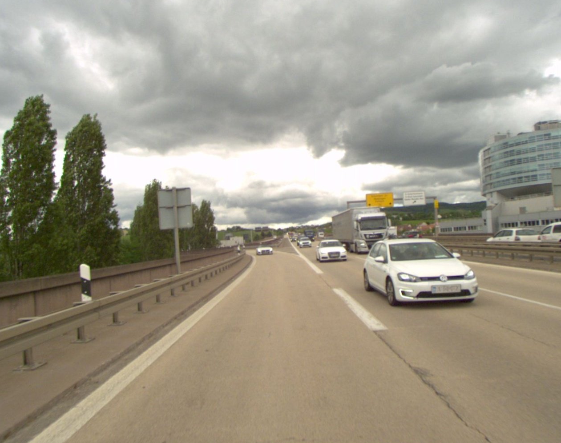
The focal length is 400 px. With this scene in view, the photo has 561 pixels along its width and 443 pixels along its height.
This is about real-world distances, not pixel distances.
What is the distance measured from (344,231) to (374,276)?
3086cm

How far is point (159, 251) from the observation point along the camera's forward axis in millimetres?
73252

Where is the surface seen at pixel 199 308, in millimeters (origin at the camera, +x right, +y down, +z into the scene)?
(-2093, 2293, 10395)

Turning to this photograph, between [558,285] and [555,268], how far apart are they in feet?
12.0

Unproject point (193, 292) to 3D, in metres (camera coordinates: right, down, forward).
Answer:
(-2.86, 2.38, 13.31)

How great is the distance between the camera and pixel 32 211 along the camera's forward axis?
25.3 metres

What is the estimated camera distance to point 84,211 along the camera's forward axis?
36.6 m

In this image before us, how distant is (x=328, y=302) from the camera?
400 inches

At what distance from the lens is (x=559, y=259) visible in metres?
16.1

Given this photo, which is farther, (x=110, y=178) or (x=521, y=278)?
(x=110, y=178)

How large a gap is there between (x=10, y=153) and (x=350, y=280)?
2405 cm

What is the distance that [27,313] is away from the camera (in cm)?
655

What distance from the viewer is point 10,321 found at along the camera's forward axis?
613 centimetres

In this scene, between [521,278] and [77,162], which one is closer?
[521,278]

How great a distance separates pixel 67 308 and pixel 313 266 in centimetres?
1649

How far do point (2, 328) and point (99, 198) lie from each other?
35200mm

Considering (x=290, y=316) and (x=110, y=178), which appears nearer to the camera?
(x=290, y=316)

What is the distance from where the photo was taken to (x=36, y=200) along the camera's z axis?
1048 inches

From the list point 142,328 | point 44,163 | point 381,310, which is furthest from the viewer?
point 44,163

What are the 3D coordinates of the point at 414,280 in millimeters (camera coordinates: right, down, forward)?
(3165, 1421, 9492)

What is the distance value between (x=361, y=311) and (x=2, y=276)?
24.2 meters

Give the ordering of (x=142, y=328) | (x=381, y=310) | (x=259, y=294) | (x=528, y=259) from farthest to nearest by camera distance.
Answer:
(x=528, y=259), (x=259, y=294), (x=381, y=310), (x=142, y=328)

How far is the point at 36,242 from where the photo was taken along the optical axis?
2553cm
